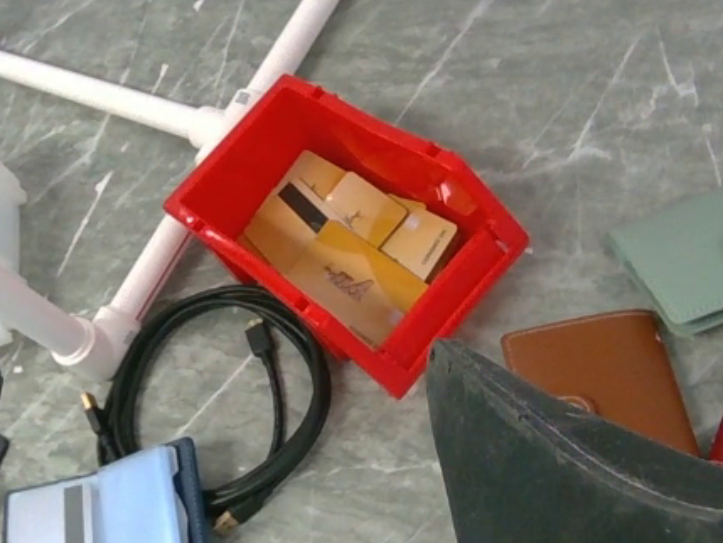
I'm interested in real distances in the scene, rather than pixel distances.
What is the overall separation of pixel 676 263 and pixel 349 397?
0.191m

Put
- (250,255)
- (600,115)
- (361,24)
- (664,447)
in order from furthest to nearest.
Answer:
(361,24)
(600,115)
(250,255)
(664,447)

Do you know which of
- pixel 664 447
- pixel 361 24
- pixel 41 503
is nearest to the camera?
pixel 664 447

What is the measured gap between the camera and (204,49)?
615mm

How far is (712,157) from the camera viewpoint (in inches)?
18.29

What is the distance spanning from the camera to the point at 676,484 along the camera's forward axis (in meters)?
0.079

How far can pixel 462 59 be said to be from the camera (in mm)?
541

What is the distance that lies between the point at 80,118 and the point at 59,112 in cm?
2.9

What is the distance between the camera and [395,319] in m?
0.449

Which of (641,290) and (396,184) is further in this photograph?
(396,184)

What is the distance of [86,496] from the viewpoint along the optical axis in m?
0.446

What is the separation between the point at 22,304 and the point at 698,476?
0.391m

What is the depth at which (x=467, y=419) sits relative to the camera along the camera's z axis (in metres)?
0.127

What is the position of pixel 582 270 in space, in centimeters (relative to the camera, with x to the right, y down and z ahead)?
(12.5, -0.1, 45.2)

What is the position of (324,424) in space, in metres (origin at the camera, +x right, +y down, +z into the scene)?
(-0.024, 0.092, 0.445)

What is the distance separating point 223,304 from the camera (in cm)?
48.5

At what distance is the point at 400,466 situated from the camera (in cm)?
42.5

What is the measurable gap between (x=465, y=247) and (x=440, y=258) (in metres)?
0.032

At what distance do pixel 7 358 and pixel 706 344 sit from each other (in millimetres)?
461

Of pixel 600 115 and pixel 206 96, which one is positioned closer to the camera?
pixel 600 115

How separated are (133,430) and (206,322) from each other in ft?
0.285

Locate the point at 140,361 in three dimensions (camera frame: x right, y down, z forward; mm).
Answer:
(-152, 62, 487)

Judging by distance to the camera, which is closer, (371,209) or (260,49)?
(371,209)
